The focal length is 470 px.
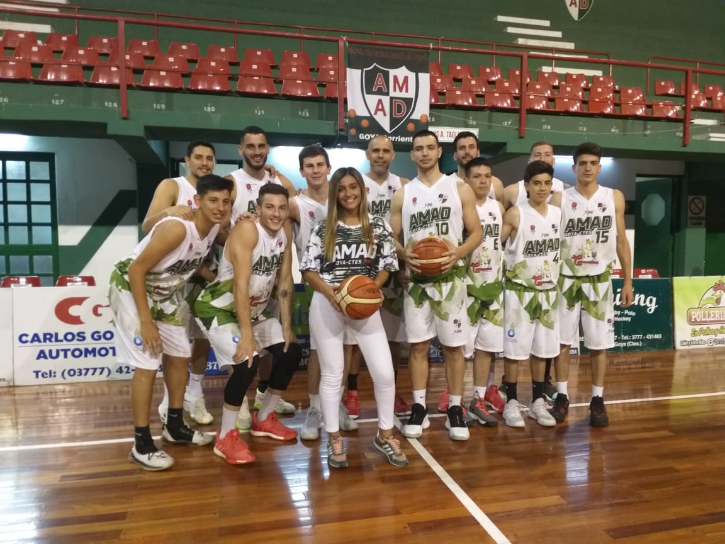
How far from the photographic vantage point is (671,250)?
934cm

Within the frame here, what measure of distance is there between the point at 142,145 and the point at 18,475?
4280 mm

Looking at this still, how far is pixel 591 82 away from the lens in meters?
9.45

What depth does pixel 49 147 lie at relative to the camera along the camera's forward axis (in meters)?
7.03

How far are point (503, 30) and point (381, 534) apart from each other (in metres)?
9.85

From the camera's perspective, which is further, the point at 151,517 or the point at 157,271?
the point at 157,271

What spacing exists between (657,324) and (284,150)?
5810 millimetres

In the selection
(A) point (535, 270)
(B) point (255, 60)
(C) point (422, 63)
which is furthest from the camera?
(B) point (255, 60)

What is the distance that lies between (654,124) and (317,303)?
277 inches

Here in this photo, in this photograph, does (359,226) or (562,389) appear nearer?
(359,226)

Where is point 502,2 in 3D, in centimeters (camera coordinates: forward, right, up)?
(941, 278, 536)

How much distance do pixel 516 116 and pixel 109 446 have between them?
6.38 m

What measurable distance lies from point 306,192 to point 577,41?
30.1 feet

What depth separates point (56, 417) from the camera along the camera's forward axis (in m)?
3.50

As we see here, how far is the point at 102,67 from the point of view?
249 inches

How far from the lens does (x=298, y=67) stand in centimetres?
709

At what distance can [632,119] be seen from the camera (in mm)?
7348

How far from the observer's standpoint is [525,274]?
320 centimetres

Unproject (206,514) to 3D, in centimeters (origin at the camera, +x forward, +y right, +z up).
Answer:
(221, -73, -113)

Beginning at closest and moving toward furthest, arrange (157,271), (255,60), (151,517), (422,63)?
(151,517)
(157,271)
(422,63)
(255,60)

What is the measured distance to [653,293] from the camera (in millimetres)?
5555

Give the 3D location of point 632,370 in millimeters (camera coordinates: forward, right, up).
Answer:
(4793, 2729, -997)

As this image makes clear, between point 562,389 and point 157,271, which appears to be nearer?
point 157,271
